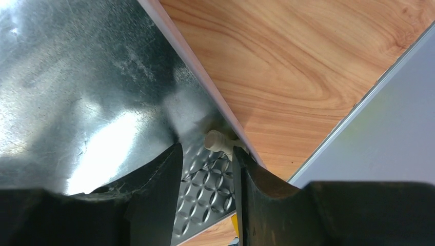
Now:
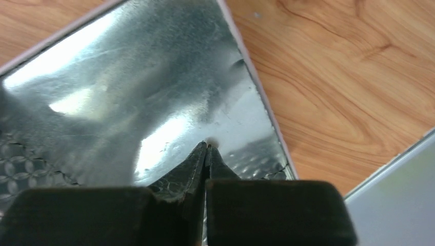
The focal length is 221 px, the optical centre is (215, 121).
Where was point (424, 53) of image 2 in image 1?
out of view
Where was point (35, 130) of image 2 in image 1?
out of view
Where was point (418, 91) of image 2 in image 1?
[371, 31]
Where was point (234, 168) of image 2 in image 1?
[186, 154]
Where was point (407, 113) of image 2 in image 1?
[362, 57]
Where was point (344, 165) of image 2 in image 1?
[306, 126]
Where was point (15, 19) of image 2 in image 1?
out of view
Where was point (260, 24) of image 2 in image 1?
out of view
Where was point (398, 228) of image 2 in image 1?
[358, 175]
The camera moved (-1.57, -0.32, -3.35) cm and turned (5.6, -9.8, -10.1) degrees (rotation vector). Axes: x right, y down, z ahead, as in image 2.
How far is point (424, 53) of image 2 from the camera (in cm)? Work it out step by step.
Match in image 1: out of view, so can't triangulate
Estimated depth ~ 14.5 cm
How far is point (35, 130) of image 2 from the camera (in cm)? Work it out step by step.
Match in image 1: out of view, so can't triangulate
Estimated depth ~ 15.4 cm
